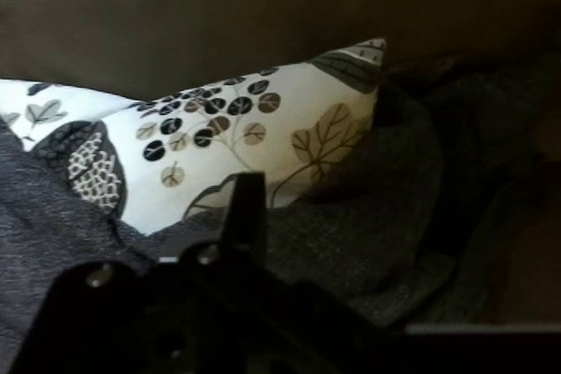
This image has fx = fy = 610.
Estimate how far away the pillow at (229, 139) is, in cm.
56.9
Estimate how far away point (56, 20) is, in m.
0.59
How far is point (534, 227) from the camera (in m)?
0.69
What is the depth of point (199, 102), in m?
0.57
